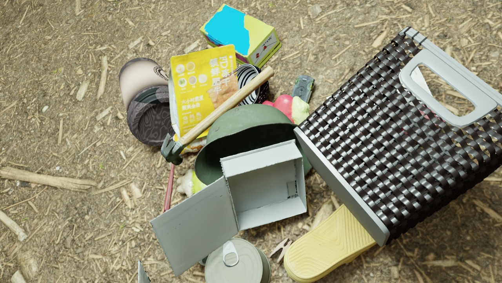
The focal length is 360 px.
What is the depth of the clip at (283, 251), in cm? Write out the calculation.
Edge pixels: (291, 240), (277, 263)
Actual span ~ 6.0 cm
Apparent span = sqrt((291 - 277)**2 + (263 - 240)**2) = 27 px
Distance = focal length * actual span / apparent span = 360 * 6.0 / 27 = 80.0 cm
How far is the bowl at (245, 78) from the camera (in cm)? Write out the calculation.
Edge pixels: (250, 64), (250, 104)
Actual span ~ 10.6 cm
Apparent span = 104 - 64 = 40 px
Distance = focal length * actual span / apparent span = 360 * 10.6 / 40 = 95.4 cm
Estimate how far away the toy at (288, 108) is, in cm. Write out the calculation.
Edge pixels: (265, 100), (300, 123)
Actual span ~ 10.4 cm
Apparent span = sqrt((300 - 265)**2 + (123 - 100)**2) = 42 px
Distance = focal length * actual span / apparent span = 360 * 10.4 / 42 = 89.1 cm
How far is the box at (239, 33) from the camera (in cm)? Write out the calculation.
Edge pixels: (212, 17), (273, 55)
Actual span ~ 21.0 cm
Apparent span = sqrt((273 - 212)**2 + (55 - 17)**2) = 72 px
Distance = focal length * actual span / apparent span = 360 * 21.0 / 72 = 105.0 cm
